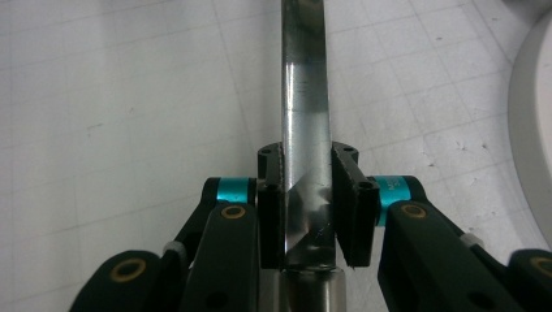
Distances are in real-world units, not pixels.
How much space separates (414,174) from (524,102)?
55 mm

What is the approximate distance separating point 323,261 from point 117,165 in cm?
9.0

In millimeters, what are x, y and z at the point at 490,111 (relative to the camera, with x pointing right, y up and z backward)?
(94, 19, -123)

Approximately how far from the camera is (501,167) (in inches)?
4.54

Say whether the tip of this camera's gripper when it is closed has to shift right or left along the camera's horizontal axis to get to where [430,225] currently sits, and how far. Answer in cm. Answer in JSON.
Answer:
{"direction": "right", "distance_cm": 2.4}

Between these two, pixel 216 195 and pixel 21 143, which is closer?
pixel 216 195

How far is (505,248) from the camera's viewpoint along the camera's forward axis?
0.348 feet

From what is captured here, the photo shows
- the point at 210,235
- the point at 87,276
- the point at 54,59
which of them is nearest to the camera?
the point at 210,235

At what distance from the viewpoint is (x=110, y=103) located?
4.81 inches

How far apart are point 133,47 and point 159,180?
0.066m

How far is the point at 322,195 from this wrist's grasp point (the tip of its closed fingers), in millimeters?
33

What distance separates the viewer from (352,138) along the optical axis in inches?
4.66

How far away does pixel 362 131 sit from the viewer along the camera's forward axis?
0.119 m

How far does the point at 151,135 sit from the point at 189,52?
0.141ft

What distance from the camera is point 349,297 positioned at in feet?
0.330

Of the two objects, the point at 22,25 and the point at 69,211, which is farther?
the point at 22,25

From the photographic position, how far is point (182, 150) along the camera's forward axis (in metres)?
0.116

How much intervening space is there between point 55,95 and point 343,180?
0.128 meters

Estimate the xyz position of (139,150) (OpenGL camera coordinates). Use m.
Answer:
(-0.056, 0.002, -0.116)

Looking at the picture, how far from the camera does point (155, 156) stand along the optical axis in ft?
0.378

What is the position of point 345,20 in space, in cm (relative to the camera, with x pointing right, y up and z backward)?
(3.4, 6.6, -13.7)

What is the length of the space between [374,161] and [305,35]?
5.6 cm

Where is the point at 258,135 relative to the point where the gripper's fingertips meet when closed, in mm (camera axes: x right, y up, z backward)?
(-16, 15, -6)

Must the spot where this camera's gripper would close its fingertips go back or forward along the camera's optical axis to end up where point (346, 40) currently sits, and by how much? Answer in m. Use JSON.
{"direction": "forward", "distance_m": 0.021}

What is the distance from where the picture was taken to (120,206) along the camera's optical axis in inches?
4.30

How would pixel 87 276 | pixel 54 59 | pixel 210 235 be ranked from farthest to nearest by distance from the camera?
pixel 54 59
pixel 87 276
pixel 210 235
